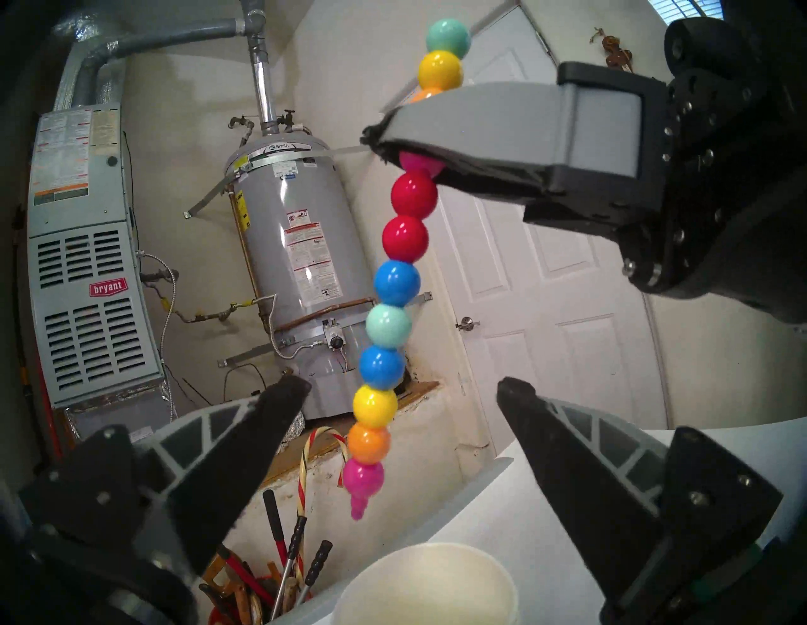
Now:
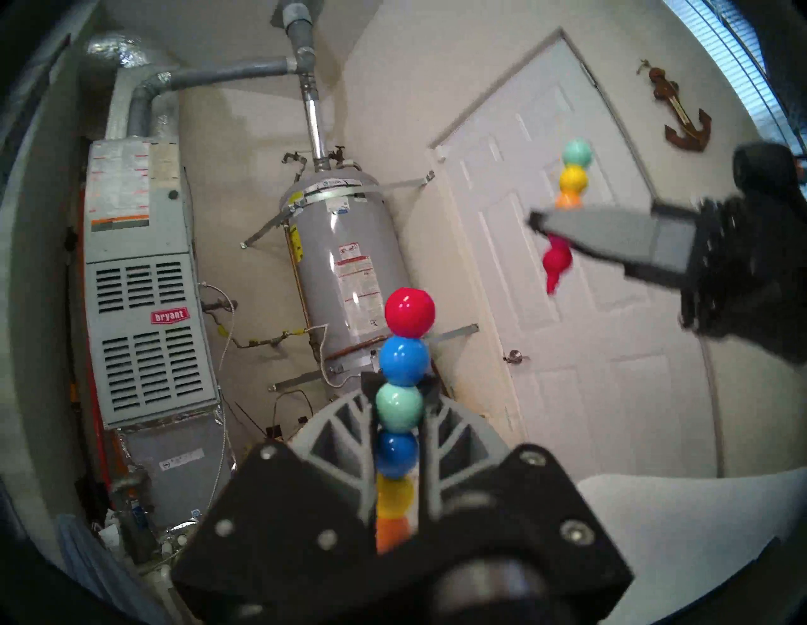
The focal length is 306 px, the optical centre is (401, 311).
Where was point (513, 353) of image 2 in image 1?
[465, 320]
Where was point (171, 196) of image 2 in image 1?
[109, 162]
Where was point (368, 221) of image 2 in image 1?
[317, 187]
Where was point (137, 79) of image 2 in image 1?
[87, 50]
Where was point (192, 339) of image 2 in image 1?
[131, 311]
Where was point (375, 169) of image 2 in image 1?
[326, 134]
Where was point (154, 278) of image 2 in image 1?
[92, 249]
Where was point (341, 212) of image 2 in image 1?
[288, 177]
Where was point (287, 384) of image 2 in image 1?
[238, 358]
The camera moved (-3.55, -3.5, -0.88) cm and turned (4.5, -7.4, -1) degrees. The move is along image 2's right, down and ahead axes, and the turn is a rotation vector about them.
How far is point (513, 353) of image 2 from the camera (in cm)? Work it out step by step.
In image 1: (465, 320)
Lens distortion: small
Without the rotation = (465, 320) rotated by (-4.5, 7.4, 1) degrees = (508, 346)
Shift in y = 346 − 353 = -7 px, too small to triangulate
Estimated depth ≈ 144.0 cm
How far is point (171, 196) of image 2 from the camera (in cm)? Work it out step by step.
In image 1: (109, 162)
Lens distortion: too large to triangulate
Estimated depth ≈ 97.9 cm
